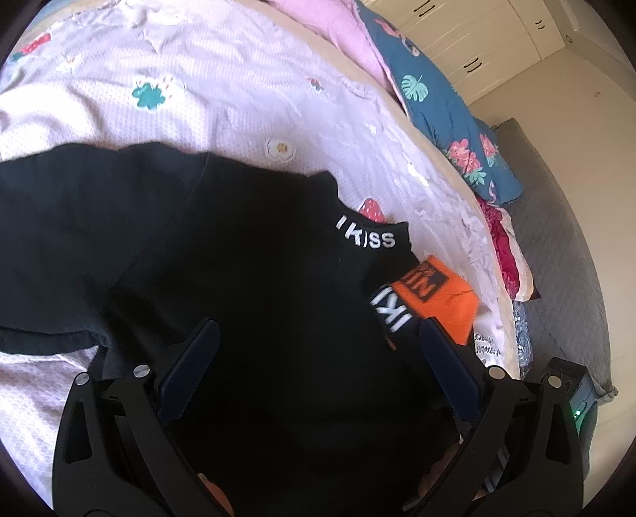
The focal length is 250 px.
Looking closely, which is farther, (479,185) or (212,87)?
(479,185)

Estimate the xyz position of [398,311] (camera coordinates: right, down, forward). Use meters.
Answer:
(0.062, 0.044, 0.176)

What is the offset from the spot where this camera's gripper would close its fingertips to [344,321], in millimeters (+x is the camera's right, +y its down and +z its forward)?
(24, 25, 78)

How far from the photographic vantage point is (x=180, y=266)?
0.137 meters

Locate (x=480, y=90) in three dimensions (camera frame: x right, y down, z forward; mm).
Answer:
(1819, -1823, 1816)

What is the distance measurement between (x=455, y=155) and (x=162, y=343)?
1.138 m

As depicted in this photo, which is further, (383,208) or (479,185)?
(479,185)

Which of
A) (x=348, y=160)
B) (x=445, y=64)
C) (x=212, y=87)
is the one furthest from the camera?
(x=445, y=64)

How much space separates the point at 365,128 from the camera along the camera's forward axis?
0.422 m

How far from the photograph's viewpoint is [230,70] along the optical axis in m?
0.244

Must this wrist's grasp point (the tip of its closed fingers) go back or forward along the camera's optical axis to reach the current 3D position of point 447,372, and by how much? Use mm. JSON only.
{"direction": "back", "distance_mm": 52}

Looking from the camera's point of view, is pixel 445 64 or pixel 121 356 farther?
pixel 445 64

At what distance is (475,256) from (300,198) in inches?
22.92

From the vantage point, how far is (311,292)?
0.197m

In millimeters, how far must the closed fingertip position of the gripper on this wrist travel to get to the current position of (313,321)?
61

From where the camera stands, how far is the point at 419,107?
29.50 inches

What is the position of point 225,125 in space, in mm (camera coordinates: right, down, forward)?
(-94, -130, 213)

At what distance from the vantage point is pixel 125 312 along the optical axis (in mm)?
103

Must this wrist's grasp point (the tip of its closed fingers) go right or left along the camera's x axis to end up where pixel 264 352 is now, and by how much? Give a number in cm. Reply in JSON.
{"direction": "left", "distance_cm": 3.5}

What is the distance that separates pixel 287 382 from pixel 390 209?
0.292 m

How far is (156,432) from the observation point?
0.039 meters

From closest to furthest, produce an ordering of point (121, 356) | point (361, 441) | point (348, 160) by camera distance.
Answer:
1. point (121, 356)
2. point (361, 441)
3. point (348, 160)

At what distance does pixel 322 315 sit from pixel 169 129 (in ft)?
0.703

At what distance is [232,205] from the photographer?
178 mm

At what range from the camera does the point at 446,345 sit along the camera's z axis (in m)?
0.084

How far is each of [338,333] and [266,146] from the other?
0.654ft

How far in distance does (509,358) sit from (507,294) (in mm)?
335
